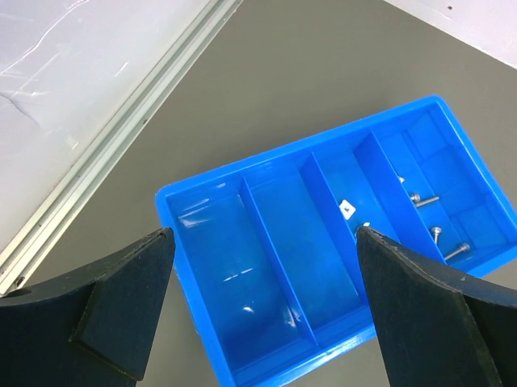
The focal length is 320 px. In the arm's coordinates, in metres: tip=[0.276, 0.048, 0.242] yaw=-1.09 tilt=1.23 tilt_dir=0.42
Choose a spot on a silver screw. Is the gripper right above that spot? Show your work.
Silver screw: pixel (464, 247)
Where the gripper would land: (234, 278)
Offset right in the picture ≈ 0.287 m
Offset up in the picture ≈ 0.041 m
Picture right, in the arm's axes = (cos(yaw), sin(yaw)) = (cos(-1.09), sin(-1.09)) = (0.462, -0.887)
Picture up, in the arm's axes = (-sin(yaw), cos(yaw)) = (0.887, 0.462)
Move = offset right × picture right + offset up × picture up = 0.287 × (0.462, -0.887) + 0.041 × (0.887, 0.462) = (0.169, -0.236) m
Goal = tip + move = (0.276, 0.048) + (0.169, -0.236) = (0.445, -0.188) m
Distance to move = √(0.169² + (-0.236)²) = 0.290 m
Lined up (within 0.02 m)? 0.290 ≥ 0.02, so no
